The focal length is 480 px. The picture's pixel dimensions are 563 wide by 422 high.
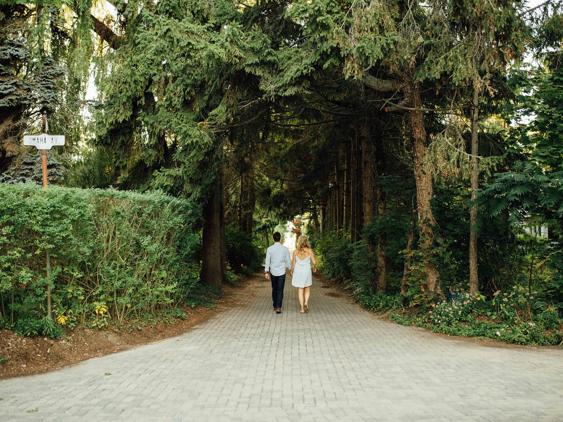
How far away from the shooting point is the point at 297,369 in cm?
631

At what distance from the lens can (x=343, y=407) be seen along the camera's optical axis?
4822 millimetres

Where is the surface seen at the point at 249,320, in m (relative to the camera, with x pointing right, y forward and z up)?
(-0.71, 10.60, -2.42)

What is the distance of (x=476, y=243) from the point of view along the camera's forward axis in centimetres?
1000

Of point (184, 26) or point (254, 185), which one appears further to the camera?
point (254, 185)

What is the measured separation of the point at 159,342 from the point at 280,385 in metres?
3.46

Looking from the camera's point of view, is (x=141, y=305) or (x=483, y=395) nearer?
(x=483, y=395)

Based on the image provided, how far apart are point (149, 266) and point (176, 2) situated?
680cm

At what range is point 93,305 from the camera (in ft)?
26.0

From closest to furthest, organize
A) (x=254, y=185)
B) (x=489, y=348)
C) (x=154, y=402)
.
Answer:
(x=154, y=402)
(x=489, y=348)
(x=254, y=185)

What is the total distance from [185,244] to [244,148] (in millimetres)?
4416

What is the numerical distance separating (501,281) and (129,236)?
7743mm

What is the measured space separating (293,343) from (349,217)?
54.7 ft

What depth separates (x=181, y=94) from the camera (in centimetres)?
1224

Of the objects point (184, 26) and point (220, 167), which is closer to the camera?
point (184, 26)

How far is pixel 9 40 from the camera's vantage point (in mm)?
12288

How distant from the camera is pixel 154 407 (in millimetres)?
4826

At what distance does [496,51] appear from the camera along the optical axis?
936 centimetres

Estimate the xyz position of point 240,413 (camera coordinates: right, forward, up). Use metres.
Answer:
(-0.39, 4.64, -1.96)

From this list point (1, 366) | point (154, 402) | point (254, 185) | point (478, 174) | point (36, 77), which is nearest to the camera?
point (154, 402)

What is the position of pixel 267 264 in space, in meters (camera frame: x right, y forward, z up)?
(-0.33, 11.84, -1.33)

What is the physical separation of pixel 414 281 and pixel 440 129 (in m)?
4.54

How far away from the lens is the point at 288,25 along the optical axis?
11241 mm
